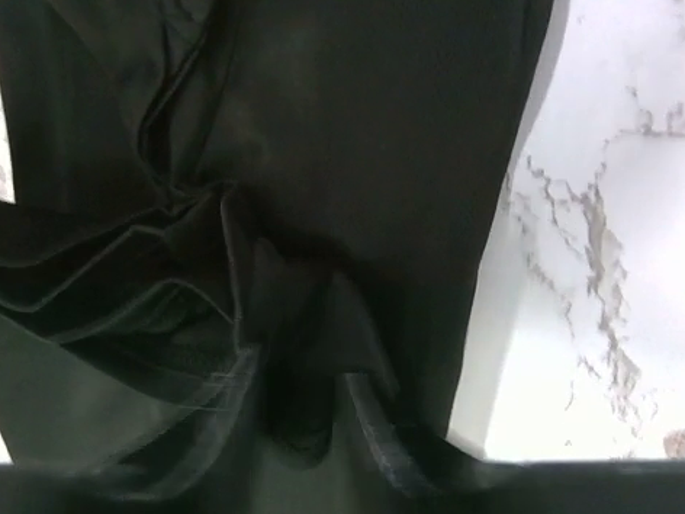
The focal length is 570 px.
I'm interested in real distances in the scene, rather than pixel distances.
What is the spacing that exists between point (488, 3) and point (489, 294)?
0.243 feet

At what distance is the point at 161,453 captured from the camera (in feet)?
0.259

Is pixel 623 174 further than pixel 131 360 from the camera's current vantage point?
No

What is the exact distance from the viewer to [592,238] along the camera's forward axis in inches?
5.76

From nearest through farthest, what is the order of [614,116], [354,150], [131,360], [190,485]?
[190,485]
[614,116]
[354,150]
[131,360]

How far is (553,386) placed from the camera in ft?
0.527

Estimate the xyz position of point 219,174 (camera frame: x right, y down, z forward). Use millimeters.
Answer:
(-39, -26, 179)

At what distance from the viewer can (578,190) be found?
145mm

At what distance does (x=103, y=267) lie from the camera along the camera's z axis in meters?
0.170

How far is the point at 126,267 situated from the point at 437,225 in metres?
0.094

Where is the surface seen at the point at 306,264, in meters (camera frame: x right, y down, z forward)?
(-0.011, 0.002, 0.166)

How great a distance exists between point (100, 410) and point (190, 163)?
0.110 metres

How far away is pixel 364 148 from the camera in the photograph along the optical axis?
16.0cm

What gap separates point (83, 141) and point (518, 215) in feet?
0.495

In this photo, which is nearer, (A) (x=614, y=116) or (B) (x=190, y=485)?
(B) (x=190, y=485)

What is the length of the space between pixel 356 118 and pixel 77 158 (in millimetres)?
110

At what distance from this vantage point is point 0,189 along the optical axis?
0.245 metres

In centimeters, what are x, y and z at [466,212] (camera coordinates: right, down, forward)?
(3.3, -1.2, 15.4)

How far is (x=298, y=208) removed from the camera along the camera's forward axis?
0.562ft

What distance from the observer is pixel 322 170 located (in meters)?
0.166

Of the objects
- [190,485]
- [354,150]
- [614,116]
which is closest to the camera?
[190,485]

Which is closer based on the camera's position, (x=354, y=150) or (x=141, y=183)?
(x=354, y=150)

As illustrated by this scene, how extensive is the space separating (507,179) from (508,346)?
0.047 metres
